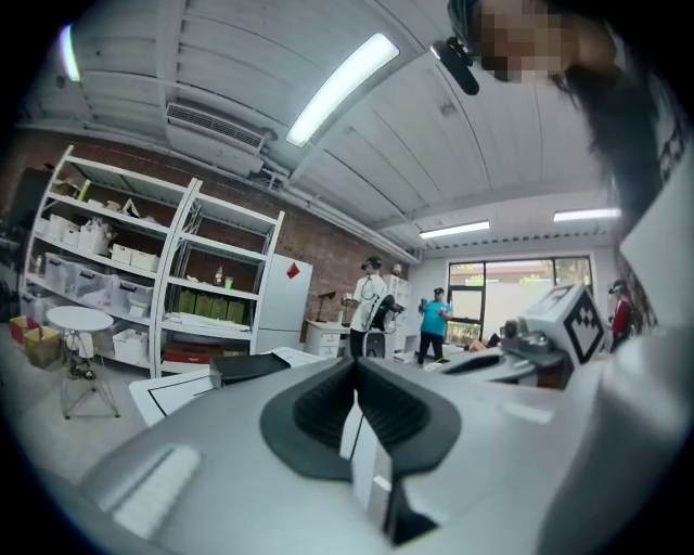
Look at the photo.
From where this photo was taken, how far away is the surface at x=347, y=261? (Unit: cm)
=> 332.7 cm
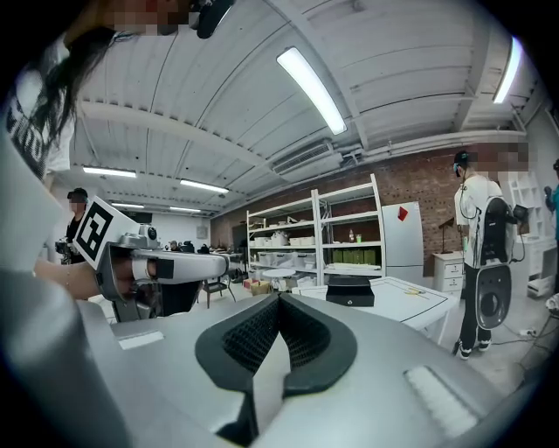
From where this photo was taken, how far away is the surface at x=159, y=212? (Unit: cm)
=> 466.6 cm
